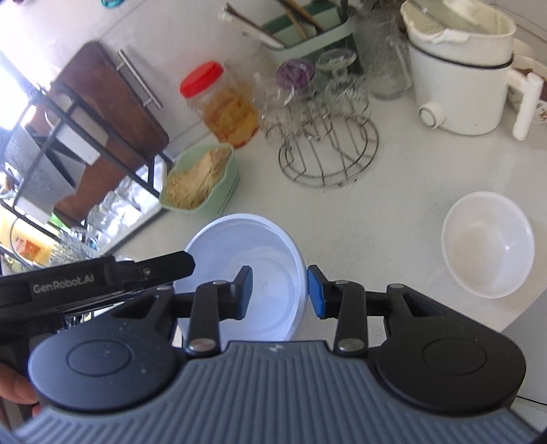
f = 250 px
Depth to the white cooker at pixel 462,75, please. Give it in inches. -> 8.6 inches from the camera.
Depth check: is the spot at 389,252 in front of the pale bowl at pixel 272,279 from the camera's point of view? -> No
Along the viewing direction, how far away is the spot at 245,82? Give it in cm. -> It's about 42.1 centimeters away.
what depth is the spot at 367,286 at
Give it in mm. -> Around 273 millimeters.
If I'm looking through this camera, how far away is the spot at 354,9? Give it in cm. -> The depth is 34.7 centimeters.
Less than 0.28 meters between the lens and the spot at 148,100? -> No
